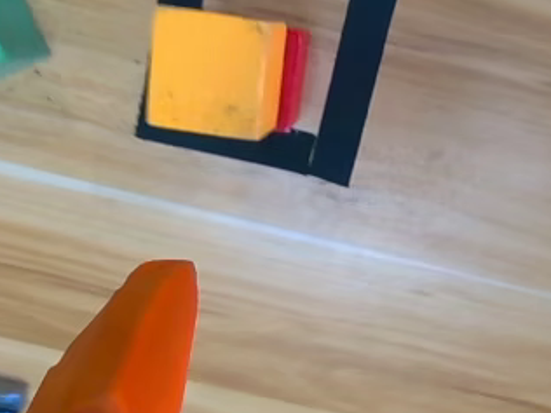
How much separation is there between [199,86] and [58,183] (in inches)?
5.14

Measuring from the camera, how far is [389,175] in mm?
318

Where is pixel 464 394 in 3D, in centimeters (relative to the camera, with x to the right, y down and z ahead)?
(9.8, 9.7, 34.0)

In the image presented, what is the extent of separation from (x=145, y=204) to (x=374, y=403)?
0.15 metres

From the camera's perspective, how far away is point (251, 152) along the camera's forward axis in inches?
12.77

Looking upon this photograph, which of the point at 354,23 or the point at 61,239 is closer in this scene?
the point at 354,23

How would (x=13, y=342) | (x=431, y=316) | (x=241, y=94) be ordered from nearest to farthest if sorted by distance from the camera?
(x=241, y=94), (x=431, y=316), (x=13, y=342)

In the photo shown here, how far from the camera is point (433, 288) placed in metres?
0.33

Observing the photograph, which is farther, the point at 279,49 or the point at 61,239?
the point at 61,239

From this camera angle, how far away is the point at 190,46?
0.778ft

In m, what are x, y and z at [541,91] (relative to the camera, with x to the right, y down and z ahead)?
(0.120, -0.052, 0.298)

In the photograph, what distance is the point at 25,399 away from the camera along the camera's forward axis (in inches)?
14.51

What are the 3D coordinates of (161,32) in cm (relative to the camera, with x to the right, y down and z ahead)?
(-3.7, -5.8, 23.8)

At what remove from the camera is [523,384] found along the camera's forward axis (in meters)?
0.33

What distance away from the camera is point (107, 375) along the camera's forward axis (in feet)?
0.34

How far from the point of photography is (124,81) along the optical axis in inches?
12.78

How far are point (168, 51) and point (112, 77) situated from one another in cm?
9.4

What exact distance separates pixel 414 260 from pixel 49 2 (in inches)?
7.95

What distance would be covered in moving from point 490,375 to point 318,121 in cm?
15.6

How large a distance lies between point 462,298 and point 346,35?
0.14m

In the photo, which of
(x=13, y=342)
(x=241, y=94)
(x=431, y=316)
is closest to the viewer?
(x=241, y=94)

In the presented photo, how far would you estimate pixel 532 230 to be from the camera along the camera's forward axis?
0.31 metres

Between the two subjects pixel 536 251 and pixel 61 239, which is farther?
pixel 61 239
